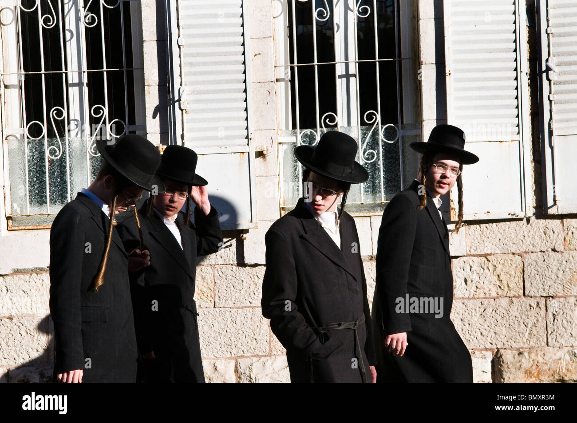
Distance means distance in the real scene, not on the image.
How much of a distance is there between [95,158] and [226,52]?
63.8 inches

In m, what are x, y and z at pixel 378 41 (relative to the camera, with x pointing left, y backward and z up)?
(-0.85, -11.75, 1.61)

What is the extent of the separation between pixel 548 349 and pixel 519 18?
9.84 ft

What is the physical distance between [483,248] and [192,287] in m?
3.71

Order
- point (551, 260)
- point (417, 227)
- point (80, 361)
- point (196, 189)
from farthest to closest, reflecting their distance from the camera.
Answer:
point (551, 260)
point (196, 189)
point (417, 227)
point (80, 361)

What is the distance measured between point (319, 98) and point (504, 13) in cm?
189

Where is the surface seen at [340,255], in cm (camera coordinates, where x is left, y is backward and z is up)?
(-32, -751, -27)

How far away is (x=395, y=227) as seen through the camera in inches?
299

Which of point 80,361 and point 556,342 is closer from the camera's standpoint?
point 80,361

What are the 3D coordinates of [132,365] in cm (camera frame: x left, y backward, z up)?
(85, -673, -84)

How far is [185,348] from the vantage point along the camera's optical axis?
808cm

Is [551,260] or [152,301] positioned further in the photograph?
[551,260]

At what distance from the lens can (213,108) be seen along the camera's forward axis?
1137 cm

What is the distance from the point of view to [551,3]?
1127 cm

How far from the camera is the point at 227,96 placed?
1136 centimetres

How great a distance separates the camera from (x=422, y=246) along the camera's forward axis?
7.71 metres

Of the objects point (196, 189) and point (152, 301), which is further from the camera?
point (196, 189)

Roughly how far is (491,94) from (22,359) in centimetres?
487

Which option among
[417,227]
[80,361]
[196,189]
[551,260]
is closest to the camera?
[80,361]

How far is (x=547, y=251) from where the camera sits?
11250mm

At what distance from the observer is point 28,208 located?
1166cm

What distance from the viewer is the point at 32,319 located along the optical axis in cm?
1119

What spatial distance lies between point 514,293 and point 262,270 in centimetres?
229
